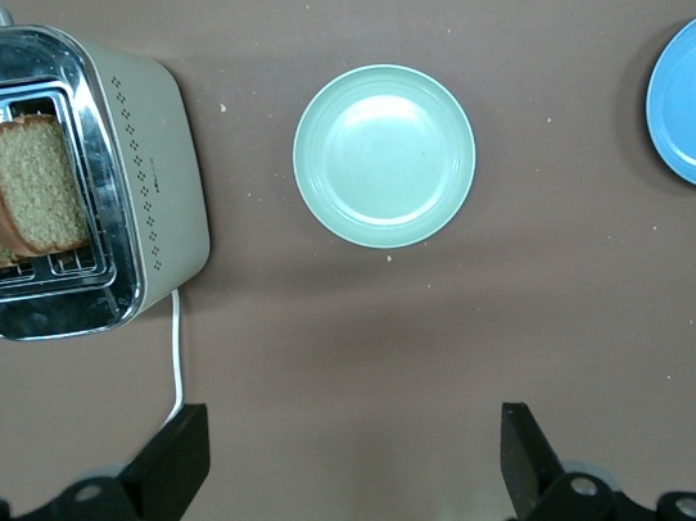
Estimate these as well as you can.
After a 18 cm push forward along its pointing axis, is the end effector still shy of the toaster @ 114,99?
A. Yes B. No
A

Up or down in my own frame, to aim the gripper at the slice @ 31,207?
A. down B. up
B

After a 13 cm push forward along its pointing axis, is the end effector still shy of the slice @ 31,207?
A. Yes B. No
A

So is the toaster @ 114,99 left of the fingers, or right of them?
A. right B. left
B

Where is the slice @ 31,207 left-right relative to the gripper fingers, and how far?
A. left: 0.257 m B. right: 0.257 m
A

